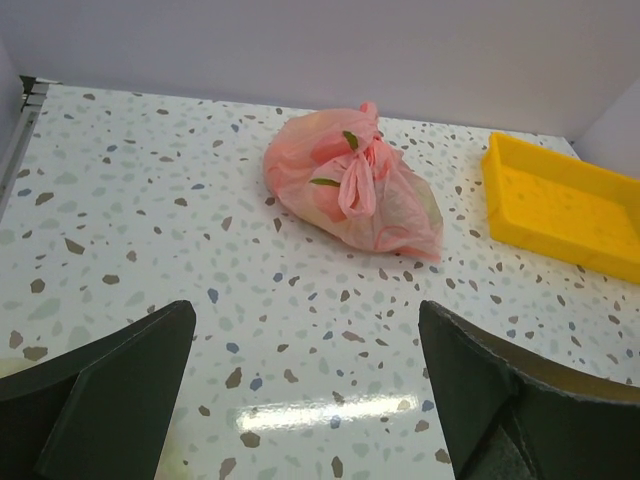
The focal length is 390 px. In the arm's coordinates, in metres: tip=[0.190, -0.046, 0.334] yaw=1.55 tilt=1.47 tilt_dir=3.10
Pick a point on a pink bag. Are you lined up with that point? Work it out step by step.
Pink bag: at (350, 185)
Going straight down, the gripper lands at: (242, 445)
Gap right in the image ≈ 0.095 m
Gap up in the image ≈ 0.289 m
Image right, in the arm's axes = (cos(yaw), sin(yaw)) = (cos(1.55), sin(1.55)) = (0.021, 1.000)
Image up, in the arm's axes = (-sin(yaw), cos(yaw)) = (-1.000, 0.021)
Move = gap right × image right + gap up × image up = 0.095 × (0.021, 1.000) + 0.289 × (-1.000, 0.021) = (-0.287, 0.101) m
New position = tip + move = (0.190, -0.046) + (-0.287, 0.101) = (-0.097, 0.055) m
Length of the move = √((-0.287)² + 0.101²) = 0.304 m
Lined up (within 0.02 m)? 0.304 ≥ 0.02, so no
